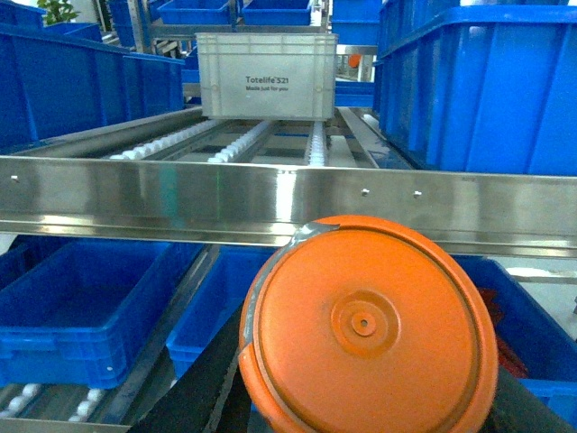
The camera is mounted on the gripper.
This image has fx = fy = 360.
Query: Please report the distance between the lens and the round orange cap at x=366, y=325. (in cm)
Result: Close to 6.5 centimetres.
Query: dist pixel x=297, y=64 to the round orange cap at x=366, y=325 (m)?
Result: Around 1.008 metres, point to point.
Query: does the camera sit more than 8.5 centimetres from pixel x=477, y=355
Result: Nope.
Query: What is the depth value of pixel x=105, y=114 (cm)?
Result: Maybe 72.8 centimetres.
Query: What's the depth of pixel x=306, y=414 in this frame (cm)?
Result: 6.0 centimetres, roughly.
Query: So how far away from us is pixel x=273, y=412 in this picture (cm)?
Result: It's about 6.1 centimetres away.
